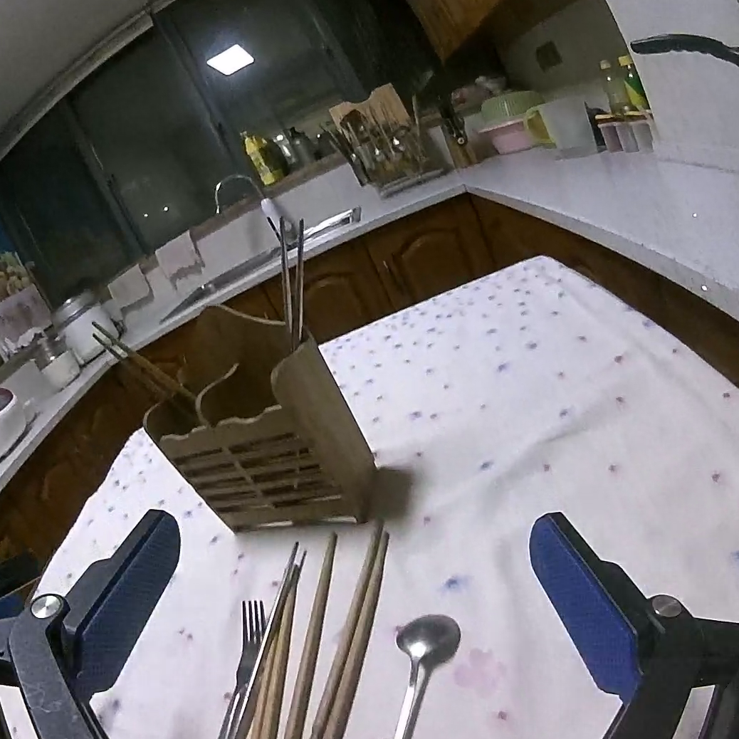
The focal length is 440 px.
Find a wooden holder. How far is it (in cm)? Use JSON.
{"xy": [277, 448], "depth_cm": 30.3}
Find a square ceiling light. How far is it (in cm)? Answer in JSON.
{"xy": [233, 59], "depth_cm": 155.9}
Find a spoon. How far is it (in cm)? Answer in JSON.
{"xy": [431, 641], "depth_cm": 21.7}
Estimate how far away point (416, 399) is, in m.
0.44
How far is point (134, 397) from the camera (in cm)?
157.3
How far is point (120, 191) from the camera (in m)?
1.85
